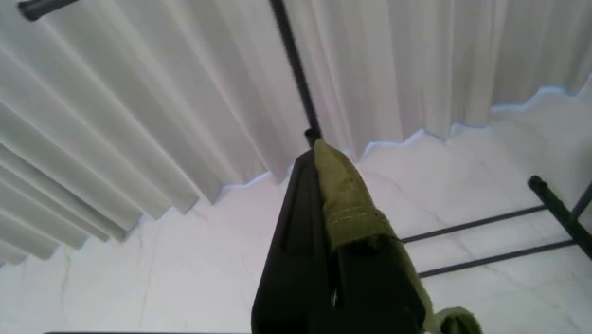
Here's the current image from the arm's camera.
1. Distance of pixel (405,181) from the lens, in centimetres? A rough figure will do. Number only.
136
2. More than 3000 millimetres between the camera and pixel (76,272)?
no
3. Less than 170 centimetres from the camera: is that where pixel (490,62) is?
yes
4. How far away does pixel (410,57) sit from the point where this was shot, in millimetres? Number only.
1232
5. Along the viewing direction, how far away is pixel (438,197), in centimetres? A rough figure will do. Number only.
127
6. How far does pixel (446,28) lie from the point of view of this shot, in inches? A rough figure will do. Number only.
44
